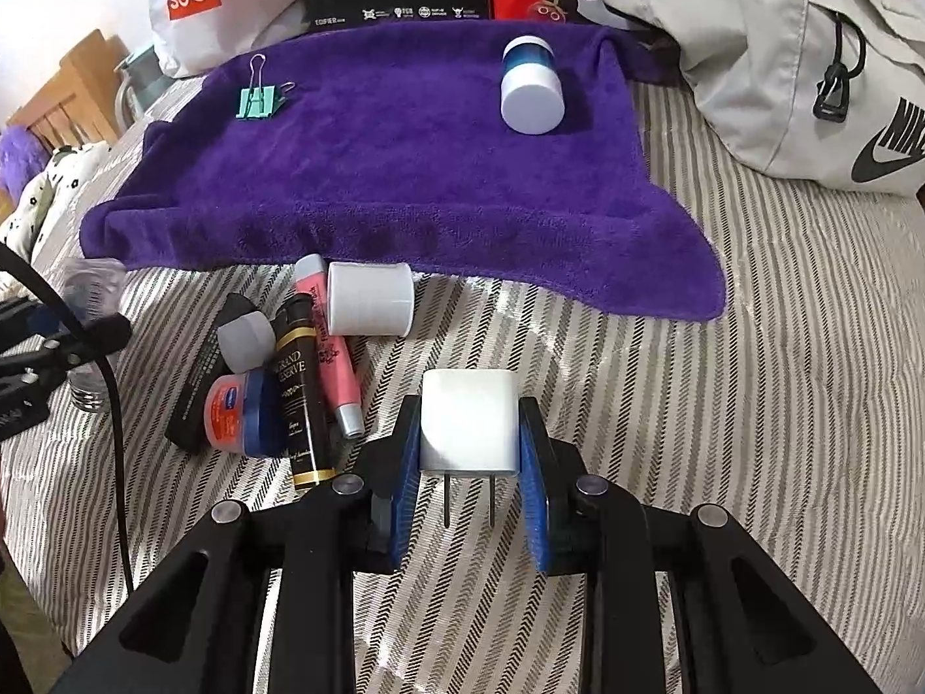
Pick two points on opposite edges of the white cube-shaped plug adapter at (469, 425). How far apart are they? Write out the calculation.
True size ≈ 3.0 cm
Opposite edges: (469, 477), (470, 369)
Size in the image = √((470 - 469)² + (477 - 369)²) = 108 px
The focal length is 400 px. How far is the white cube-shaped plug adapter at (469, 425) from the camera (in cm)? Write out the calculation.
Distance = focal length × true size / size in the image = 400 × 3.0 / 108 = 11.1 cm
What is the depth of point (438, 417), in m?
0.103
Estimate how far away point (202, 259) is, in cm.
18.9
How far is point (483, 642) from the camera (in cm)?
10.4
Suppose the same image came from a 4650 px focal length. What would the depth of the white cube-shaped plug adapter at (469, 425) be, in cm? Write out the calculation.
Distance = focal length × true size / size in the image = 4650 × 3.0 / 108 = 129.2 cm
